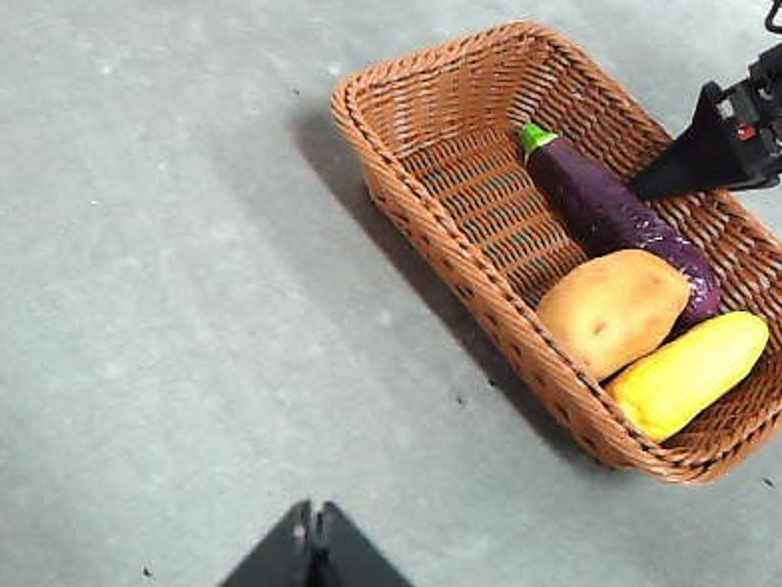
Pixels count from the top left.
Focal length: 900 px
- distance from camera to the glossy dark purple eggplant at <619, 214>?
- 53.2 centimetres
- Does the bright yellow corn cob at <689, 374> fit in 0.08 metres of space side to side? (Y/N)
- Y
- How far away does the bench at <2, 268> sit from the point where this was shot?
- 47.2 centimetres
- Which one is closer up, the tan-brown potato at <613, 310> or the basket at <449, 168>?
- the tan-brown potato
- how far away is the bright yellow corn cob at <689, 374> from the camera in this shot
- 46.0 centimetres
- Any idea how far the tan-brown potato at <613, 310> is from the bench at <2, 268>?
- 31.8 centimetres
